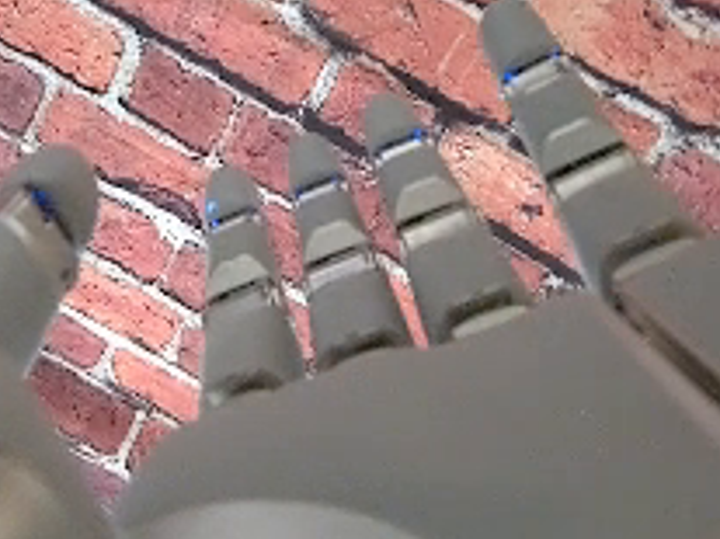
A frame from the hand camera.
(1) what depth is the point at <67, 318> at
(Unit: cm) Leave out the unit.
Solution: 72.7
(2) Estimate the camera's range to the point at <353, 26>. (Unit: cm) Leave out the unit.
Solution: 57.3
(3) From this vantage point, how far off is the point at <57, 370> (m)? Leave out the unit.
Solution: 0.765
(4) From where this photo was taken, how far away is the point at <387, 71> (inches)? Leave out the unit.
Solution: 23.3
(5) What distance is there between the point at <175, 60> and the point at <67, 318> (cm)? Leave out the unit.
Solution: 27.7
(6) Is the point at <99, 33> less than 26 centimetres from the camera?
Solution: no
